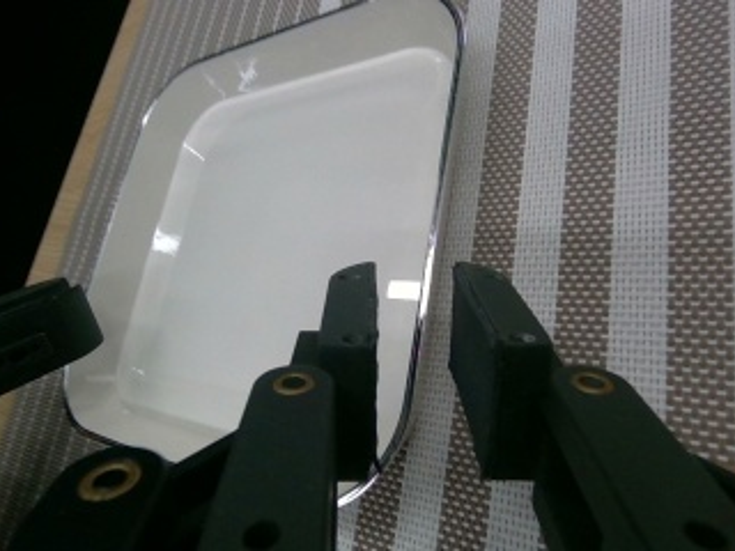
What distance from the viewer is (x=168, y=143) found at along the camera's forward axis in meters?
0.219

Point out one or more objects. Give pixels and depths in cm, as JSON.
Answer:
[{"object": "striped placemat", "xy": [671, 173], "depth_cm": 10.9}, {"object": "tray", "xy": [267, 230], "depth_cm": 17.8}]

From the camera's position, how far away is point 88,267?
24.5cm

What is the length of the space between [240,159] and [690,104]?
0.153 m

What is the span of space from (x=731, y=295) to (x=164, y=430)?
0.166 meters

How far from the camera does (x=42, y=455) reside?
0.719ft

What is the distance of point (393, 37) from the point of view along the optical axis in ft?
0.538

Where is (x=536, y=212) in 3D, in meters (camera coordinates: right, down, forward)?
(0.042, -0.016, 0.123)

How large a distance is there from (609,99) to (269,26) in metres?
0.154

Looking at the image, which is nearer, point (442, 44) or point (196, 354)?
point (442, 44)

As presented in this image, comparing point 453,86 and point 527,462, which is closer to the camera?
point 527,462

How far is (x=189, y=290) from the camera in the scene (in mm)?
194

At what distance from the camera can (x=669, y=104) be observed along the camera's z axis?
0.113 meters

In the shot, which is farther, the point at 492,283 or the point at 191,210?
the point at 191,210

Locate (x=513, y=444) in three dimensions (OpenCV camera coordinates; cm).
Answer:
(2.1, 2.5, 7.3)

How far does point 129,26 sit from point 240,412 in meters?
0.271

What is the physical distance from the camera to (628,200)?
112mm

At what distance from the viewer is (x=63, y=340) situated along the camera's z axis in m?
0.167
